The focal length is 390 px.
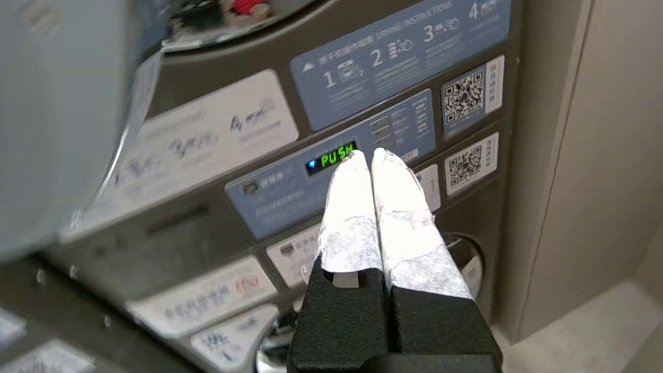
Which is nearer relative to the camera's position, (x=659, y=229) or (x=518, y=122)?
(x=518, y=122)

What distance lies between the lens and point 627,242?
1155mm

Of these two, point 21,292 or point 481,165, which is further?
point 481,165

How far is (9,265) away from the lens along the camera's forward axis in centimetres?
47.5

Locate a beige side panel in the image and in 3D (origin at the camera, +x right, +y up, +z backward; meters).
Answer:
(616,110), at (0.511, 0.136, -0.699)

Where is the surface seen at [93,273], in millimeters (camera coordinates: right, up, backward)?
(-292, -106, -490)

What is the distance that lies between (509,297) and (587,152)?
557mm

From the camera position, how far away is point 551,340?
1347 millimetres

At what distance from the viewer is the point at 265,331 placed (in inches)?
27.31

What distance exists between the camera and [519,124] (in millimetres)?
718

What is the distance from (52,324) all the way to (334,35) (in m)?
0.525

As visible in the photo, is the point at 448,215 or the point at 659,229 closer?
the point at 448,215

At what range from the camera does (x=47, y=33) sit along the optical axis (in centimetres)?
11.9

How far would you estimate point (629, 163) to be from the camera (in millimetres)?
854

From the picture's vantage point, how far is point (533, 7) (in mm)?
553

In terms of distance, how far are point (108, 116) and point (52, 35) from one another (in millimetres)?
35

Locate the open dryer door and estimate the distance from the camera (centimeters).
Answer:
(24, 110), 14.5 centimeters

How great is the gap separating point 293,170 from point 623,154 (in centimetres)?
73.6

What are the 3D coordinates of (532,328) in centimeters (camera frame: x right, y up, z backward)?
(67.5, -47.7, -132.6)
